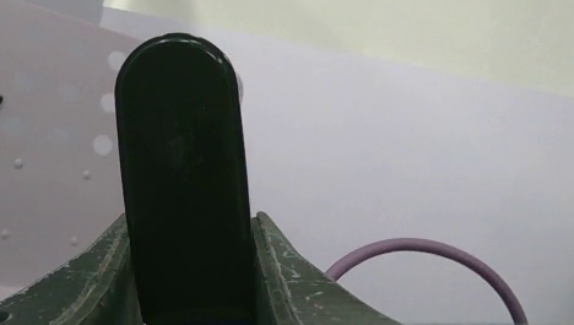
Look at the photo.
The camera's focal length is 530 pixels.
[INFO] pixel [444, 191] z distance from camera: 36.9 inches
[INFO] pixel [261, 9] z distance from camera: 39.6 inches
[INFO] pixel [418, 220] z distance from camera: 36.4 inches
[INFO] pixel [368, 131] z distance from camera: 37.5 inches
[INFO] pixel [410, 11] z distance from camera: 40.0 inches
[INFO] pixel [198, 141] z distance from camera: 4.0 inches
